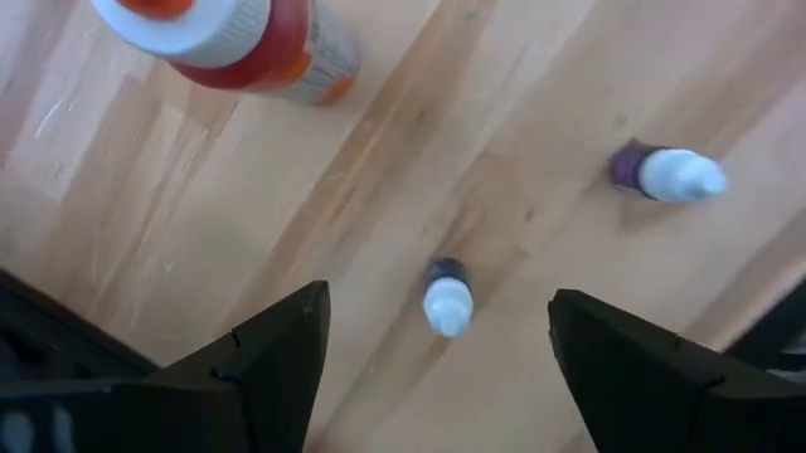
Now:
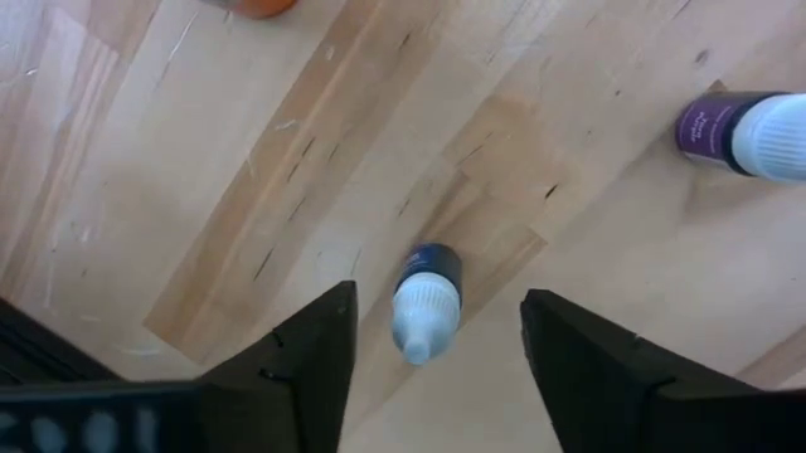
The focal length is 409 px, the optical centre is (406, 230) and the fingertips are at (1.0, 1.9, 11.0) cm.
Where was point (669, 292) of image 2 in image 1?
[621, 284]
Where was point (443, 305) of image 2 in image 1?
[463, 300]
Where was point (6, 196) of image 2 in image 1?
[111, 238]
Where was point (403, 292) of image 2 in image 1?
[433, 292]
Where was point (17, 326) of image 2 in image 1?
[109, 344]
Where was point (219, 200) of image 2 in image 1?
[282, 233]
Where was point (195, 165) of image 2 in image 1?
[264, 207]
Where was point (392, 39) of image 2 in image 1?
[412, 115]
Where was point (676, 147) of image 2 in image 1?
[611, 181]
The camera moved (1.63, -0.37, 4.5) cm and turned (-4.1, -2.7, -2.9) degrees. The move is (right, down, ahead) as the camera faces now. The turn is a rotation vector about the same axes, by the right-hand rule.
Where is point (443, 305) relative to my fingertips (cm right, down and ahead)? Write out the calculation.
In image 1: (463, 300)
Lens distortion: small
With the camera's turn undone = (463, 300) rotated by (4.1, 2.7, 2.9) degrees = (479, 274)
Shift in x = 479 − 443 = 36 px
Pixels from centre = 479 − 406 = 73 px
Depth = (focal length × move right − pixels from centre × move ahead) ÷ shift = (409 × 1.63 − 73 × 4.5) ÷ 36 = (666.67 − 328.5) ÷ 36 = 338.17 ÷ 36 = 9.4 cm
Right of the camera = (x − centre x) × depth ÷ focal length = (443 − 406) × 9.4 ÷ 409 = 0.9 cm
Down from the camera = (y − centre y) × depth ÷ focal length = (305 − 230) × 9.4 ÷ 409 = 1.7 cm
From the fingertips = (right, down, depth) − fingertips = (0.9, 1.7, 9.4) − (1.0, 1.9, 11.0) = (-0.1, -0.2, -1.6) cm
Is that point where the fingertips would close? yes
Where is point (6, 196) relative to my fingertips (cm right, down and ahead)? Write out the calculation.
In image 1: (111, 238)
Lens distortion: small
With the camera's turn undone = (111, 238) rotated by (4.1, 2.7, 2.9) degrees = (139, 195)
Shift in x = 139 − 6 = 133 px
Pixels from centre = 139 − 406 = -267 px
Depth = (focal length × move right − pixels from centre × move ahead) ÷ shift = (409 × 1.63 − (-267) × 4.5) ÷ 133 = (666.67 − (-1201.5)) ÷ 133 = 1868.17 ÷ 133 = 14.0 cm
Right of the camera = (x − centre x) × depth ÷ focal length = (6 − 406) × 14.0 ÷ 409 = -13.7 cm
Down from the camera = (y − centre y) × depth ÷ focal length = (196 − 230) × 14.0 ÷ 409 = -1.2 cm
From the fingertips = (right, down, depth) − fingertips = (-13.7, -1.2, 14.0) − (1.0, 1.9, 11.0) = (-14.7, -3.1, 3.0) cm
Is that point where the fingertips would close? no
